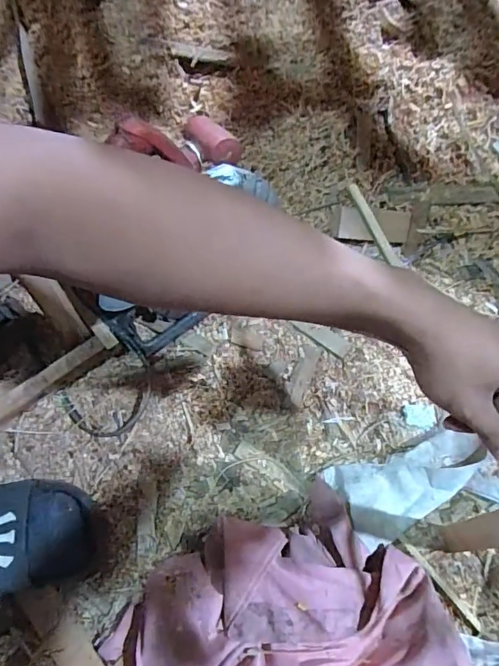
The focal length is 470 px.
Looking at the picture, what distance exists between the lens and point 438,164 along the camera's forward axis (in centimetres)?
69.8

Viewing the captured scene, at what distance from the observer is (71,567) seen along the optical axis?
0.454 meters

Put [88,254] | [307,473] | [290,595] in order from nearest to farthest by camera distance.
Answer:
[88,254], [290,595], [307,473]

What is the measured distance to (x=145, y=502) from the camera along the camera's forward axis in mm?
501

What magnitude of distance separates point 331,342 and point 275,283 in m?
0.349

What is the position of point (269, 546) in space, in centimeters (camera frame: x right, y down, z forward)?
(2.0, 21.7, 45.6)

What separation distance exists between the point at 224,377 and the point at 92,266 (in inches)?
13.52

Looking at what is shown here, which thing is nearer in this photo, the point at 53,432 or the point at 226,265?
the point at 226,265

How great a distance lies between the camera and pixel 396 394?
1.899ft

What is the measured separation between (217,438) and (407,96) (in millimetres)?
567

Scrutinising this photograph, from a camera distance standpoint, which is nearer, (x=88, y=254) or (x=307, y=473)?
(x=88, y=254)

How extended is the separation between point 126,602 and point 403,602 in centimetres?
28.3

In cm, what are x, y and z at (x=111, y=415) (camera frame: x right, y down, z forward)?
(-16.9, 10.2, 56.5)

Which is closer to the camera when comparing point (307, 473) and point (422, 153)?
point (307, 473)

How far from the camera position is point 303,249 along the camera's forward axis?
0.280 m

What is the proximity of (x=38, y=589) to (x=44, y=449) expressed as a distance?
155 mm

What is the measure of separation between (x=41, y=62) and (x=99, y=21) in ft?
0.383

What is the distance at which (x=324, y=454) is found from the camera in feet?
1.746

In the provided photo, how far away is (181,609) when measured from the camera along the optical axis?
1.409ft

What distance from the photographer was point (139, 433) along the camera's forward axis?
55.2cm

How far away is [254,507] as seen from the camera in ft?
1.643

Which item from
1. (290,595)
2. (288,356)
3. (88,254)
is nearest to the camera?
(88,254)

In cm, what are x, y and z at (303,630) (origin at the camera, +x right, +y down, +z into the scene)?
(5.1, 28.0, 41.3)
